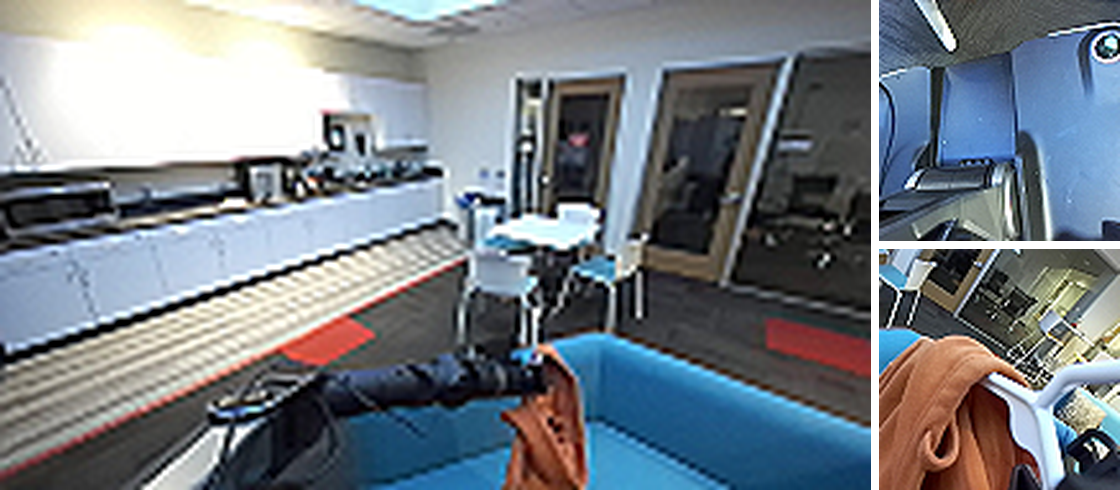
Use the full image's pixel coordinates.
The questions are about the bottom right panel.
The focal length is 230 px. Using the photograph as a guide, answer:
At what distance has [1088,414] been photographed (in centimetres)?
176.6

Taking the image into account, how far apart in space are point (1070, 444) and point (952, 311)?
115.21 inches

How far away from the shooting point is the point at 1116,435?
191.6 centimetres

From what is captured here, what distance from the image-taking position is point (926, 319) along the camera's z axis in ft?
9.153

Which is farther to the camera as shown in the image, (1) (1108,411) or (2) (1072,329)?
(2) (1072,329)

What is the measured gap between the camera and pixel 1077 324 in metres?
3.385

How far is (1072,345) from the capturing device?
3426mm

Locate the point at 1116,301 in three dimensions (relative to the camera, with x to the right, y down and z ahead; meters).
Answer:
(1.673, -0.976, 3.404)

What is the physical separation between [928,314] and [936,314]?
0.559ft

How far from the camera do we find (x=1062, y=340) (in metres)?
3.402

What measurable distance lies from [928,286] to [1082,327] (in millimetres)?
2346

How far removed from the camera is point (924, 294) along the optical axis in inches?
131.47

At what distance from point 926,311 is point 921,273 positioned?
97.1 cm

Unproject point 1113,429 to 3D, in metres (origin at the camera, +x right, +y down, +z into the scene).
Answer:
(0.929, 0.493, 1.903)

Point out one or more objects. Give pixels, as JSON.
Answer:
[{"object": "thin white plastic hanger", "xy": [1034, 409]}]

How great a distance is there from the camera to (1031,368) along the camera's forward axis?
3572 millimetres
